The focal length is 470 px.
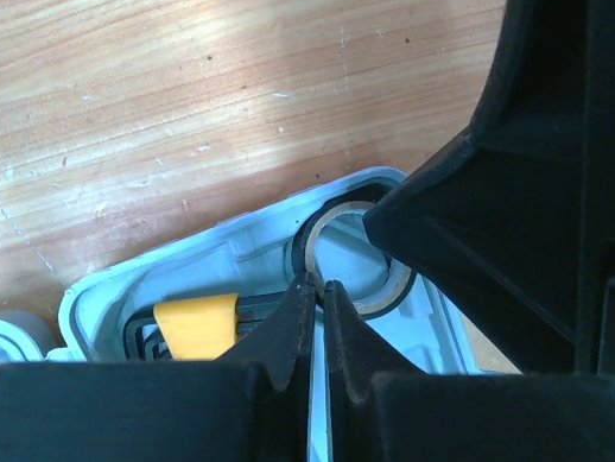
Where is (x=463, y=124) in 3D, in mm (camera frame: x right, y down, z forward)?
(59, -40, 172)

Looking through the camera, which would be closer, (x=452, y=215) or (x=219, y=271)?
(x=452, y=215)

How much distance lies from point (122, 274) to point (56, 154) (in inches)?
1.95

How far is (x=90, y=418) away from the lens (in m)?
0.032

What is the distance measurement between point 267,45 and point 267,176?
4.5cm

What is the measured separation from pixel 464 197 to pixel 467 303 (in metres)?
0.039

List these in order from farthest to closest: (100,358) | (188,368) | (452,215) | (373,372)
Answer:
(100,358)
(452,215)
(373,372)
(188,368)

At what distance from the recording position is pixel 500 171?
7.7cm

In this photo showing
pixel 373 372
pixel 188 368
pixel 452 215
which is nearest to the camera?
pixel 188 368

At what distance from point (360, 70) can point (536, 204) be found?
0.340ft

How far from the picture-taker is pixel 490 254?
0.320 ft

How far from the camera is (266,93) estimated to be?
16.2 cm

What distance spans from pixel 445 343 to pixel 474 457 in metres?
0.152

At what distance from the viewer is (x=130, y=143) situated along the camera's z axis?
0.524 feet

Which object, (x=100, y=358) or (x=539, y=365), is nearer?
(x=539, y=365)

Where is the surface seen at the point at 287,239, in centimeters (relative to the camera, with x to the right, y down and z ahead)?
(-0.6, 0.3, 15.4)

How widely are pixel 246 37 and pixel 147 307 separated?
9.8 centimetres

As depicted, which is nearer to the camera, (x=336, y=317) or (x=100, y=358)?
(x=336, y=317)

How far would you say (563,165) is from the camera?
0.064 m

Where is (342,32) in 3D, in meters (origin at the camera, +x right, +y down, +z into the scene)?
(0.012, -0.069, 0.162)

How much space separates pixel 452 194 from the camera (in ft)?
0.307

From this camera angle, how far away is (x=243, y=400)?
0.036 meters

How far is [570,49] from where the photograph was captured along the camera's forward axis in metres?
0.054
